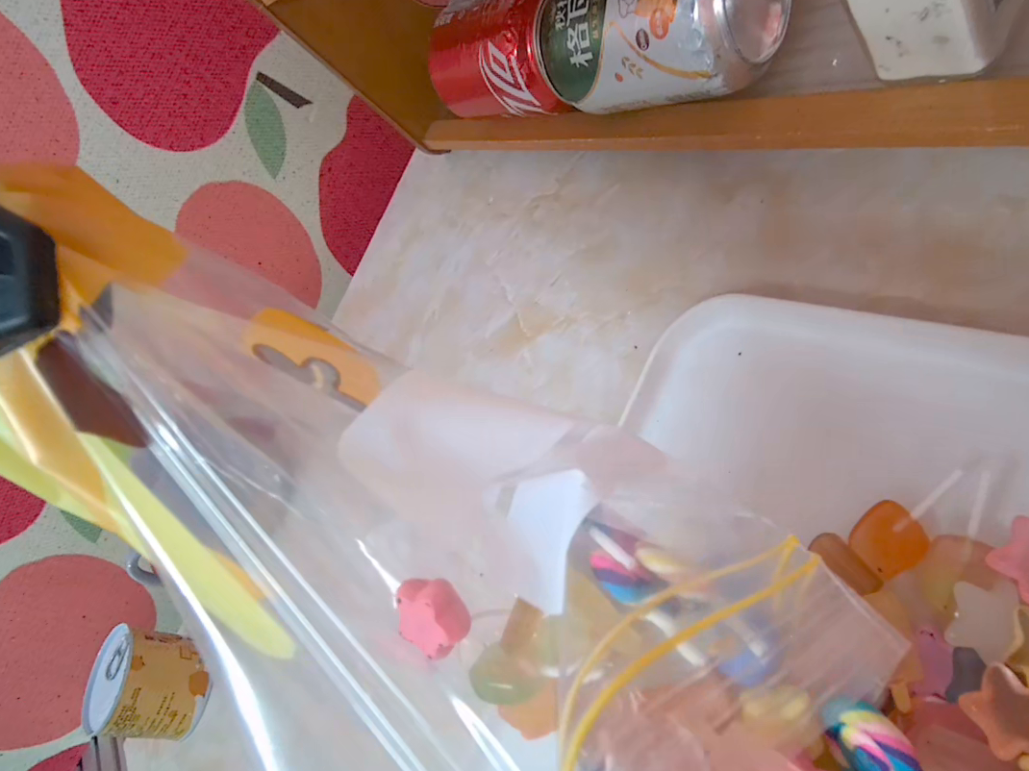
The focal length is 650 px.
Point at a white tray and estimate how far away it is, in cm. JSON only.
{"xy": [821, 407], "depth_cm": 24.3}
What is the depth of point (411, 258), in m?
0.501
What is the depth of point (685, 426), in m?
0.281
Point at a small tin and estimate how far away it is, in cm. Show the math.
Pixel: (148, 687)
Edge pixels: (90, 676), (206, 700)
Apparent span = √((206 − 90)² + (700 − 676)²) = 118 px
Actual span ≈ 8.9 cm
Depth = focal length × actual span ÷ apparent span = 650 × 8.9 ÷ 118 = 49.0 cm
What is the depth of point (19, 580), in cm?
54.6
